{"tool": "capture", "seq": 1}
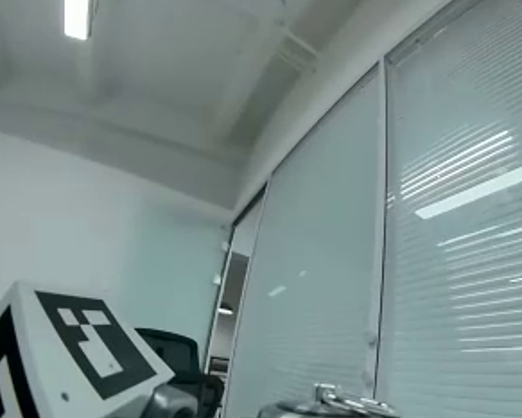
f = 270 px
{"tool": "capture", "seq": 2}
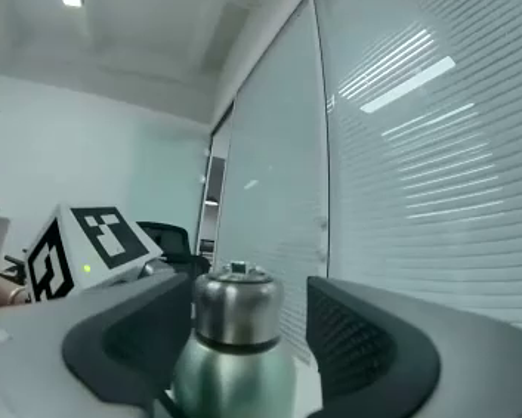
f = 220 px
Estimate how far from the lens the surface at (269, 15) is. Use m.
1.30 m.
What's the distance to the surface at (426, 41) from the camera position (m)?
0.38 m.
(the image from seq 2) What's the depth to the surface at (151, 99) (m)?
2.36 m.
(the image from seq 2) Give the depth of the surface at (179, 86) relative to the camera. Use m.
2.53 m.
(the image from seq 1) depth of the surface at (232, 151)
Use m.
3.24 m.
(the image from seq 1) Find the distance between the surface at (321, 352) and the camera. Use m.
0.71 m.
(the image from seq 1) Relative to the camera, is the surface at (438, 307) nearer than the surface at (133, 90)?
Yes.
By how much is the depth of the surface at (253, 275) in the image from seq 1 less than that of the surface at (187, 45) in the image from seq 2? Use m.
0.71 m.
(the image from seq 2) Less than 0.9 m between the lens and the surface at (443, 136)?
Yes.
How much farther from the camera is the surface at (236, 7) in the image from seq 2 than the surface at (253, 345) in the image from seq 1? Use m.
0.60 m.
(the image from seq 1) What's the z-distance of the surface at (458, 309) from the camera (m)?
0.40 m.
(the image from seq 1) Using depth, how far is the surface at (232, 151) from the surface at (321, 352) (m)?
2.80 m.
